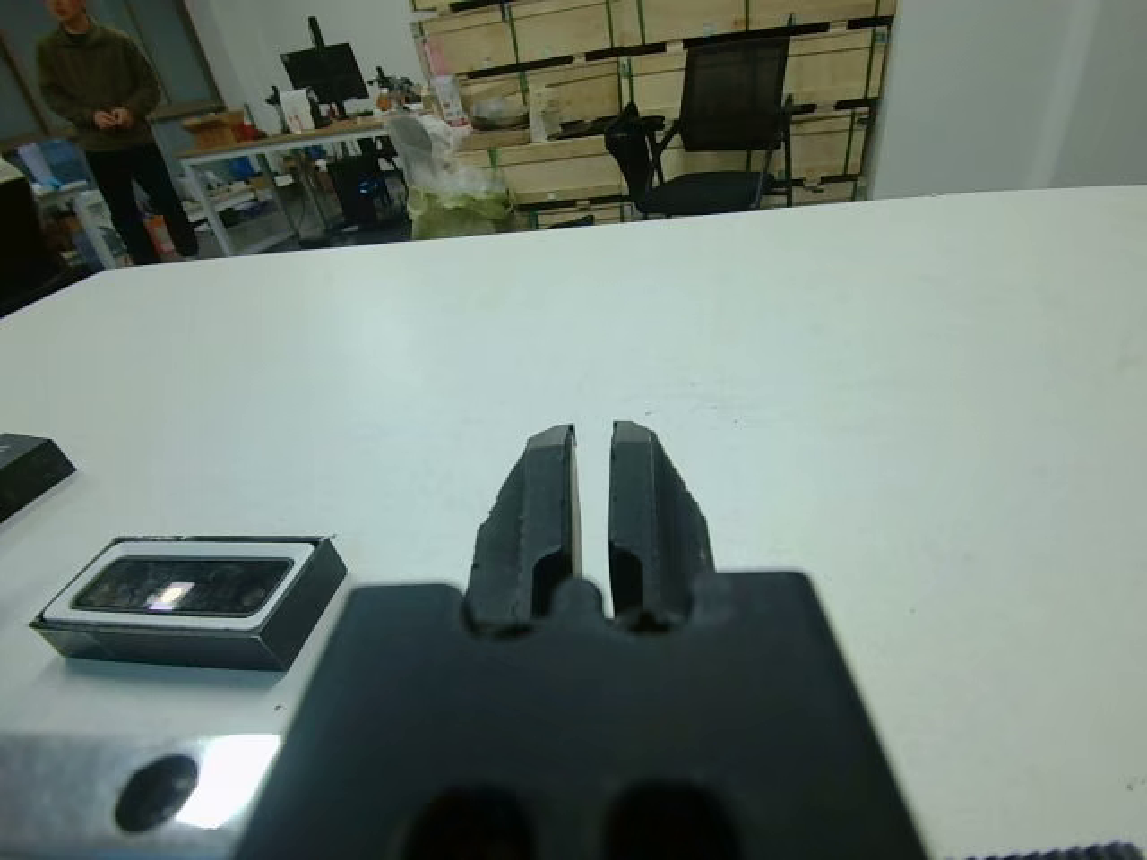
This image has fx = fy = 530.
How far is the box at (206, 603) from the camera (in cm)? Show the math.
Actual span ≈ 10.9 cm
Edge pixels: (51, 603), (327, 603)
Apparent span = 327 − 51 = 276 px
Depth = focal length × actual span / apparent span = 530 × 10.9 / 276 = 20.9 cm
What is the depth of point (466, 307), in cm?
46.7
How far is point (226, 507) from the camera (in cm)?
27.7
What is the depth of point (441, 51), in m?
2.600
